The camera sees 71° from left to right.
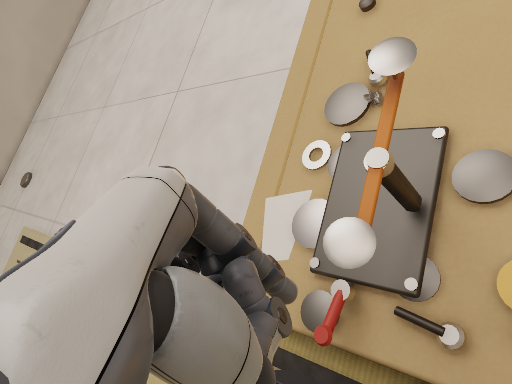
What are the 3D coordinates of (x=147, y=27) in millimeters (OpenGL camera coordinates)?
(-456, 691, -1509)

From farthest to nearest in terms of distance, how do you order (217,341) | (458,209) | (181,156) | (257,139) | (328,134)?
1. (181,156)
2. (257,139)
3. (328,134)
4. (458,209)
5. (217,341)

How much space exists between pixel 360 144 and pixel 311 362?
344 millimetres

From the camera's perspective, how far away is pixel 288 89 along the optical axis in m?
0.74

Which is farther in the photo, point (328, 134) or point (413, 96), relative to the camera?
point (328, 134)

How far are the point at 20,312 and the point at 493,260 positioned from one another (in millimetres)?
476

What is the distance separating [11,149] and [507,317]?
2.33m

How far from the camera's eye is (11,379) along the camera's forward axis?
6.1 centimetres

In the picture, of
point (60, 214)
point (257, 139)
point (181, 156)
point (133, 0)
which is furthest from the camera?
point (133, 0)

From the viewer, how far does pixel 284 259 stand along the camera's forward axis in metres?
0.59

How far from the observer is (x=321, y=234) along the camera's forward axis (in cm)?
55.2

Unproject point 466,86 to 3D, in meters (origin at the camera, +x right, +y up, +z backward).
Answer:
(0.300, 0.150, -0.512)

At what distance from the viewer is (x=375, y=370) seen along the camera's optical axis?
490 millimetres

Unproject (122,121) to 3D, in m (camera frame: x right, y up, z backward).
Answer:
(-0.489, 0.258, -1.317)

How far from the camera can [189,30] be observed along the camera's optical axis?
4.120 feet

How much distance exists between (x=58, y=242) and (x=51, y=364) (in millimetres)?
38

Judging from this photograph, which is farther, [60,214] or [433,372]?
[60,214]

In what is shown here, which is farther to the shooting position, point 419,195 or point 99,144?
point 99,144

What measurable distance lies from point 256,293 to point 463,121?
1.551ft

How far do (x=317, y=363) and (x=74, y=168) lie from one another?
4.121 ft

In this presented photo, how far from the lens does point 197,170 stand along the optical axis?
0.93 metres

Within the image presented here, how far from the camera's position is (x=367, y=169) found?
38.4 centimetres

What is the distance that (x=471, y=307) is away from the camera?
0.41 meters
